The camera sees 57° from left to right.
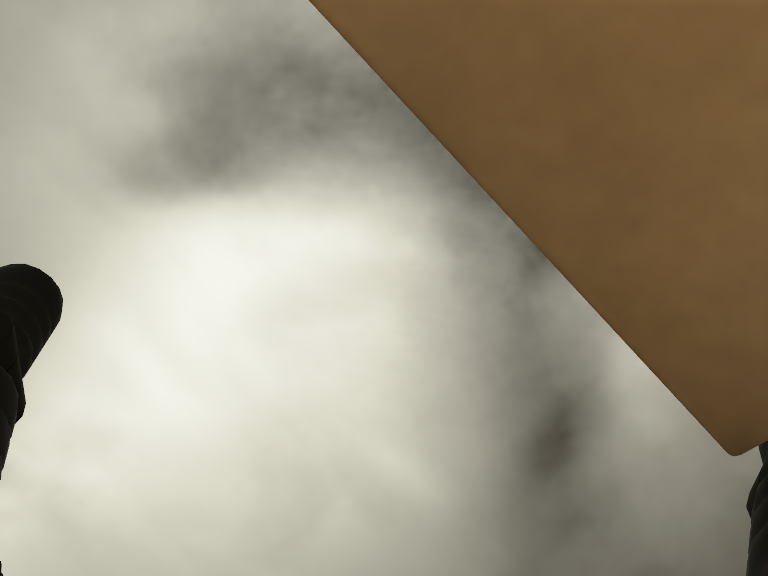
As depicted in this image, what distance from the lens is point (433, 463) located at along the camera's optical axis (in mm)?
210

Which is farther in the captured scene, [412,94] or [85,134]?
[85,134]

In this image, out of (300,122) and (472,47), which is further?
(300,122)

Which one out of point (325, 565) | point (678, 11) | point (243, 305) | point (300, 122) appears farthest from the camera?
point (325, 565)

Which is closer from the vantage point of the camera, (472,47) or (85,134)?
(472,47)

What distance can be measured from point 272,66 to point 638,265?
4.06 inches

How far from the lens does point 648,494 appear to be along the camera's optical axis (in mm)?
205

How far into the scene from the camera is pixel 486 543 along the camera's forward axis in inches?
8.71

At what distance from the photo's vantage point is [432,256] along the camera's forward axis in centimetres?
18.0

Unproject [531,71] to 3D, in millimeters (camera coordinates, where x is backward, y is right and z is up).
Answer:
(-85, 18, 26)

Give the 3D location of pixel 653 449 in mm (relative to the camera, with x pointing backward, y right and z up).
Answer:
(-197, 75, -45)

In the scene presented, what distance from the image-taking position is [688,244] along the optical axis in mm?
92

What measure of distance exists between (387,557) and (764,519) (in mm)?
149

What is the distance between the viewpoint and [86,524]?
0.790 ft

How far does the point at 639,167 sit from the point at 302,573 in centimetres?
19.5

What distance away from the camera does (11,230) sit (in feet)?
0.632

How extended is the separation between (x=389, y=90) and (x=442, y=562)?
14.9 centimetres

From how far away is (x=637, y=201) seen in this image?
0.091 m

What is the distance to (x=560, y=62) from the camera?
84mm

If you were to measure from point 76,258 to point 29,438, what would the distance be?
7.1 centimetres

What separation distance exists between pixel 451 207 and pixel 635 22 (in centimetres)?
9.3

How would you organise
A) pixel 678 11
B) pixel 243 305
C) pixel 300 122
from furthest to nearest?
pixel 243 305
pixel 300 122
pixel 678 11

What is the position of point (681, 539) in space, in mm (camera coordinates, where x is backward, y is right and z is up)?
(-210, 88, -74)
